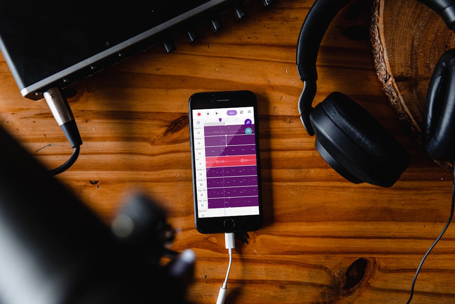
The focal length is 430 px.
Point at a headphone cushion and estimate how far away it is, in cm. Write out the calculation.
Pixel: (357, 142)
Opposite edges: (317, 105), (397, 178)
Span in pixels = sqrt((397 - 317)^2 + (178 - 105)^2) = 108 px
True span ≈ 9.5 cm
Distance = focal length * true span / span in pixels = 430 * 9.5 / 108 = 37.8 cm
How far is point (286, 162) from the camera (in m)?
0.450
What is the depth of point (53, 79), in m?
0.389
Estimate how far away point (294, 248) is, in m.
0.450
